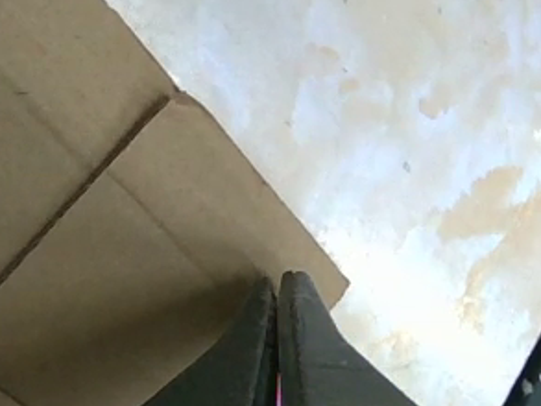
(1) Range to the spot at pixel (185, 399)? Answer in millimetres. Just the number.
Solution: 89
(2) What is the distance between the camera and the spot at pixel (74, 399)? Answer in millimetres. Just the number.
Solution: 142
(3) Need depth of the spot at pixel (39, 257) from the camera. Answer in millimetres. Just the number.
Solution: 134
